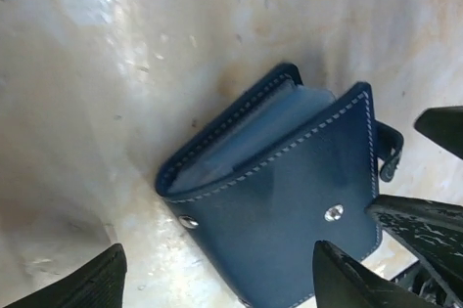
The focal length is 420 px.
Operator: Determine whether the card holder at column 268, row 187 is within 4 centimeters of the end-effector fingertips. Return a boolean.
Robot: True
